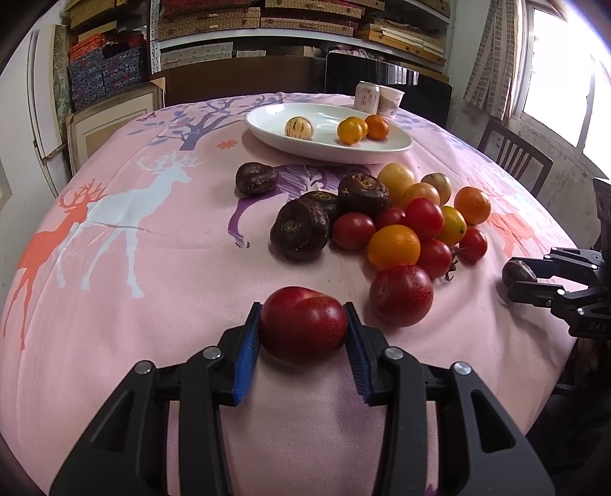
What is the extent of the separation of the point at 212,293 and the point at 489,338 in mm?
188

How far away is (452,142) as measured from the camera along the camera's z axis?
425 millimetres

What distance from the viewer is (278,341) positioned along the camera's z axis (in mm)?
97

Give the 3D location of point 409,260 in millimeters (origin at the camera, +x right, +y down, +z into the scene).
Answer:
(70, 6, 142)

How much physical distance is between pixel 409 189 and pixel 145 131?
499 millimetres

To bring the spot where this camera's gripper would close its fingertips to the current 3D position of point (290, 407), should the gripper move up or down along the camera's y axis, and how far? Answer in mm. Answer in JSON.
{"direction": "down", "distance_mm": 40}

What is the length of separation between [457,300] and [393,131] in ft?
1.05

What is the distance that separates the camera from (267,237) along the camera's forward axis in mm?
180

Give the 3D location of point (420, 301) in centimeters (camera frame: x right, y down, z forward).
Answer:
(6.2, 2.7, 11.1)

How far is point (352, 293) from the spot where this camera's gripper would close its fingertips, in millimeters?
38

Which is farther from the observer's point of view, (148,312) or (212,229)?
(212,229)

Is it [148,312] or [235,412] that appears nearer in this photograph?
[235,412]

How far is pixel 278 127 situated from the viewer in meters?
0.34

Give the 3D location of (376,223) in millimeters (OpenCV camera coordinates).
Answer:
(56, -21, 171)

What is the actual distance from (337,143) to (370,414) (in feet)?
1.08

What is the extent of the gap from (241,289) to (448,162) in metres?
0.40

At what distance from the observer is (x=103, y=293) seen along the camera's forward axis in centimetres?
11.9

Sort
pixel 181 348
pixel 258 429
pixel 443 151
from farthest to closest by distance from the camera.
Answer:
1. pixel 443 151
2. pixel 181 348
3. pixel 258 429

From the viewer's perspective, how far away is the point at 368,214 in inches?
6.62

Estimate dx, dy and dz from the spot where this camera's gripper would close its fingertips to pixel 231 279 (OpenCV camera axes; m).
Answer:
(-0.046, -0.017, 0.017)

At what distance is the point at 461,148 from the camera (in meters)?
0.41

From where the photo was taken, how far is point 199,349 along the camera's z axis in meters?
0.11

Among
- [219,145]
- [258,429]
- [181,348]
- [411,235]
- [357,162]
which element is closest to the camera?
[258,429]

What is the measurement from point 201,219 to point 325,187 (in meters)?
0.13

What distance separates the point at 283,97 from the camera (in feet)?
1.87

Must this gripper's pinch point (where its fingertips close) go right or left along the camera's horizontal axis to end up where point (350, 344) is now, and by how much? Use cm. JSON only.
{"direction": "right", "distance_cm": 2.2}

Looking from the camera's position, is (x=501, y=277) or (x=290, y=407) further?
(x=501, y=277)
